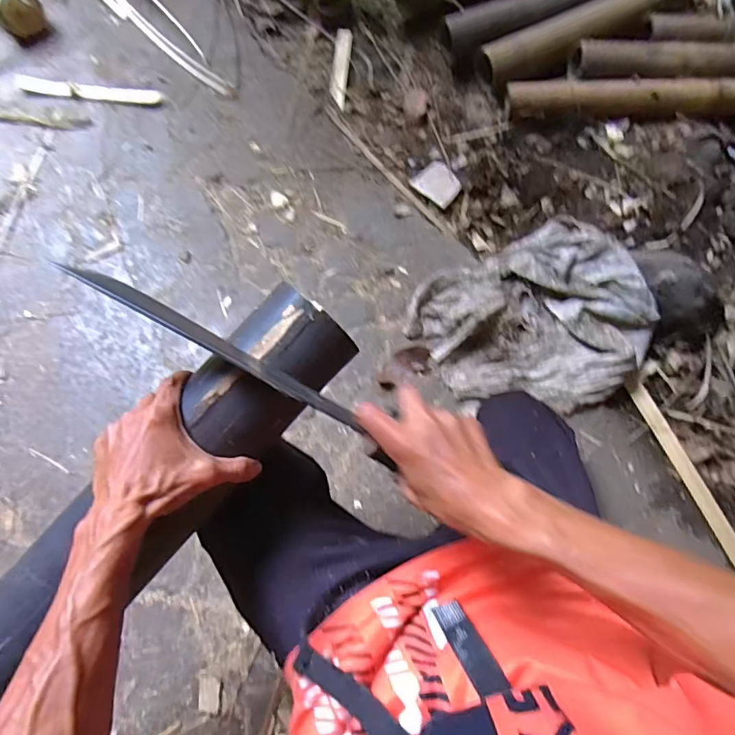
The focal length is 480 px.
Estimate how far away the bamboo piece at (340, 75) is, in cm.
94.4
